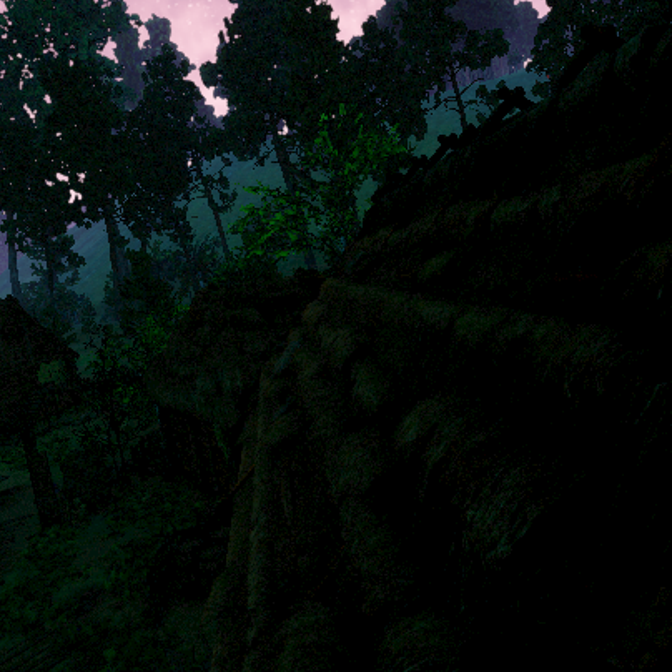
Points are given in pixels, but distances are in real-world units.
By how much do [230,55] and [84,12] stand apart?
30031 millimetres

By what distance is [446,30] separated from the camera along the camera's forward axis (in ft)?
160

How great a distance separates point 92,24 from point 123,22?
4769 millimetres

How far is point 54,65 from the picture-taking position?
169ft

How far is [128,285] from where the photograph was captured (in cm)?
3778

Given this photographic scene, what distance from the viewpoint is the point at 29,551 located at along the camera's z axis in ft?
49.6

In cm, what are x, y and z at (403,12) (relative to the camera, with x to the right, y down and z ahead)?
(682, -3334, 5253)

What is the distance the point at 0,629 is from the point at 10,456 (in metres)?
15.5

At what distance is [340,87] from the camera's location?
52.3 m

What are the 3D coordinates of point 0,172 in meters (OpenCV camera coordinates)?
(-35.17, -17.32, 52.91)

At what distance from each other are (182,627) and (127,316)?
31.0 meters

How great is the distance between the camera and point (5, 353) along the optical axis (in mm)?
30947

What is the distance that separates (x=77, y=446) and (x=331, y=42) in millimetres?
46272

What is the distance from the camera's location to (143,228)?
199 feet

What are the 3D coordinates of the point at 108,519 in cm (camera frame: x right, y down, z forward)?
(-698, 553, 1641)

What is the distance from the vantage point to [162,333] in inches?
801

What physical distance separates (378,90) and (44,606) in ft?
176

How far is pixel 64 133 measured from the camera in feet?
166
